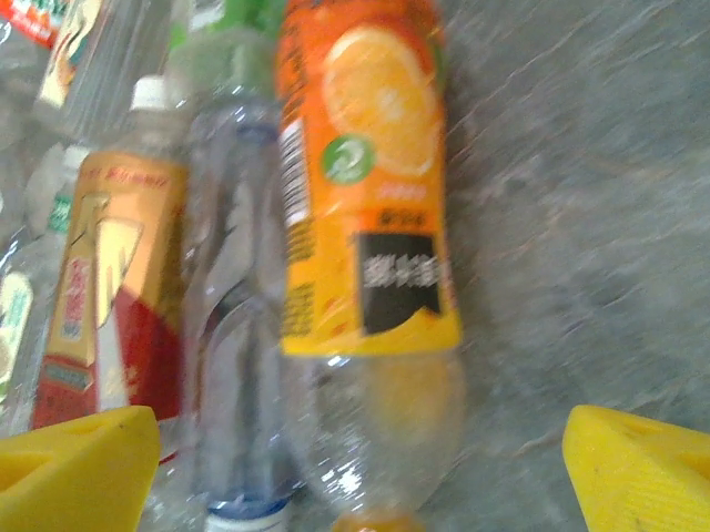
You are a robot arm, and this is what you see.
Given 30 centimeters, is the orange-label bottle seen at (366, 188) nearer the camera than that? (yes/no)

yes

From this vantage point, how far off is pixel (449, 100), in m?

about 0.182 meters

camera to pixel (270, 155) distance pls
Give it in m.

about 0.176 meters

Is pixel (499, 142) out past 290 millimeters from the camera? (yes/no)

no

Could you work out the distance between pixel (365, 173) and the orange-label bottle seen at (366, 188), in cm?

about 0.5 centimeters

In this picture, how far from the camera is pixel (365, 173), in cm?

about 13.1 centimeters

